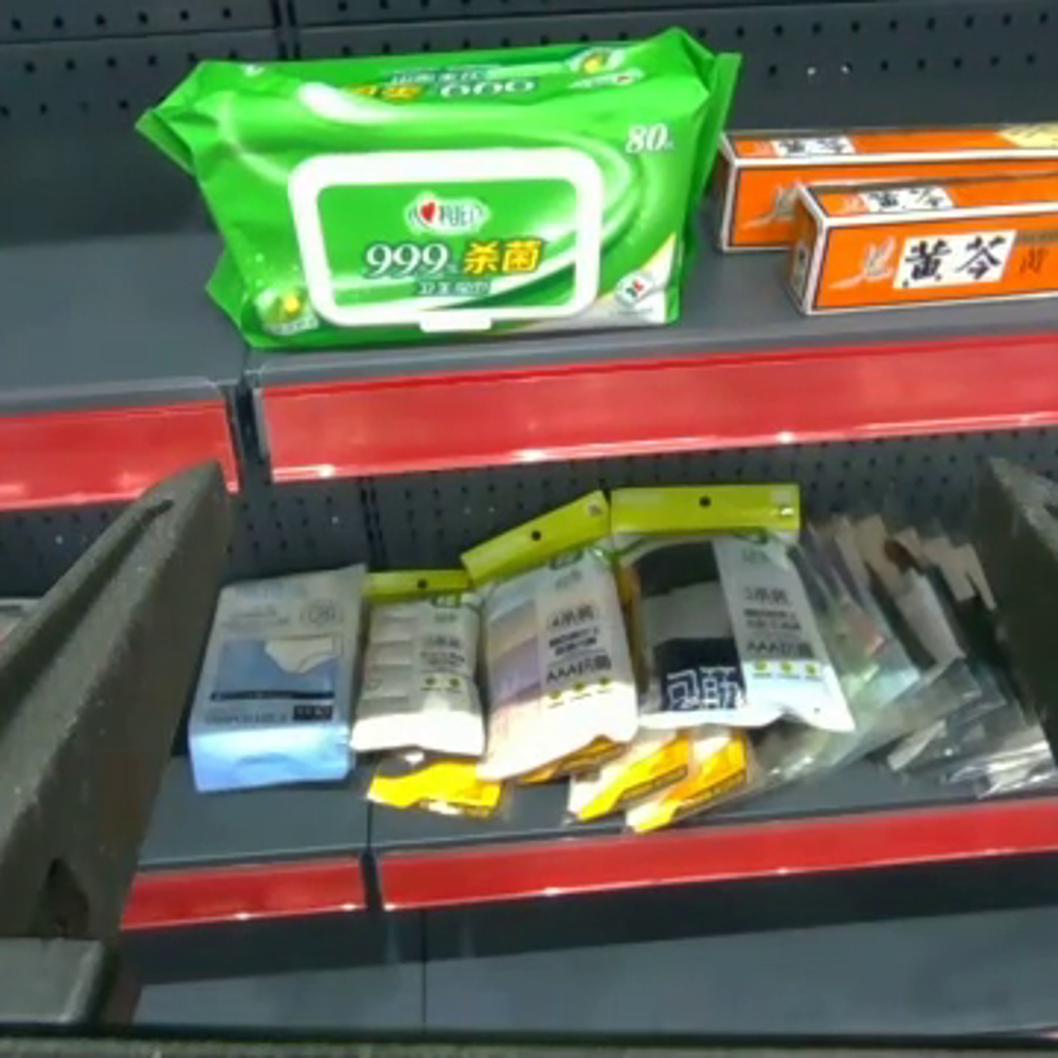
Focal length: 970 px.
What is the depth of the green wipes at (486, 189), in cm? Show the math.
Physical size: about 18.4 cm
Edge pixels: (210, 209), (703, 175)
Size in pixels = sqrt((703 - 210)^2 + (209 - 175)^2) = 494 px
Distance from the camera = focal length * physical size / size in pixels = 970 * 18.4 / 494 = 36.1 cm
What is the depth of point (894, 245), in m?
0.40
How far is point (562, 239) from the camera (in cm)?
36.6
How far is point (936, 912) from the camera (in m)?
1.03
